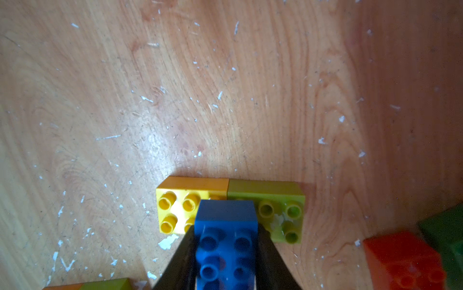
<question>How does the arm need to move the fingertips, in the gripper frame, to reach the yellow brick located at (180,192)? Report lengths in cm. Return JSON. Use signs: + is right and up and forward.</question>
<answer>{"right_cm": -3.2, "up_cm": 1.1, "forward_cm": 2.1}</answer>
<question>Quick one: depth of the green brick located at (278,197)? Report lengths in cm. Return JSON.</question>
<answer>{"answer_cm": 10.5}</answer>
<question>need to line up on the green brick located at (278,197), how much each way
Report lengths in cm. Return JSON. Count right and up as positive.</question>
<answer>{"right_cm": 3.3, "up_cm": 1.1}</answer>
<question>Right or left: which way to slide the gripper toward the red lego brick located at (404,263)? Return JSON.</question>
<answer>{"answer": "right"}</answer>
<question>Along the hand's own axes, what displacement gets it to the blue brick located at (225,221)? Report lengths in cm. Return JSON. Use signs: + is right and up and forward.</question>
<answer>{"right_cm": -0.1, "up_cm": 2.2, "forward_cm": -0.9}</answer>
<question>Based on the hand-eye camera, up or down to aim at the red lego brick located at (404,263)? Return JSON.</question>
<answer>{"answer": "down"}</answer>
